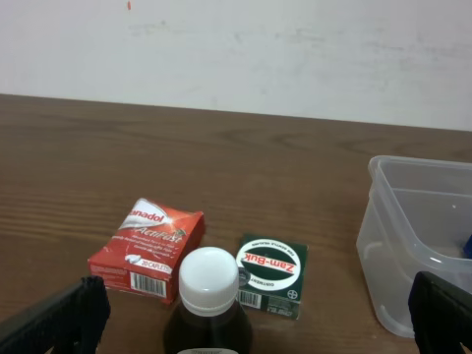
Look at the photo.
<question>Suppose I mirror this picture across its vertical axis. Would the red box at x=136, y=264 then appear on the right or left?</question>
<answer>right</answer>
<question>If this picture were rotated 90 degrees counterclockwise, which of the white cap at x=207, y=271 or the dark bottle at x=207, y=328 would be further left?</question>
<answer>the white cap</answer>
